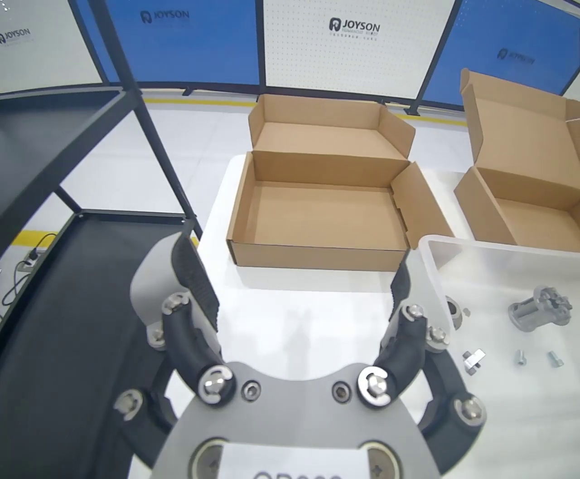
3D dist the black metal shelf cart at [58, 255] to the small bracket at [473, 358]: 94.3 centimetres
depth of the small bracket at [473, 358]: 26.5 centimetres
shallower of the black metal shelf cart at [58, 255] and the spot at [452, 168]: the black metal shelf cart at [58, 255]
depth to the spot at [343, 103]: 54.7 centimetres
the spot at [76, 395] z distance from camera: 38.5 centimetres
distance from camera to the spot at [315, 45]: 156.6 centimetres
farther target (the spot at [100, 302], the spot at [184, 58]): the spot at [184, 58]
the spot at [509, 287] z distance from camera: 34.0 centimetres
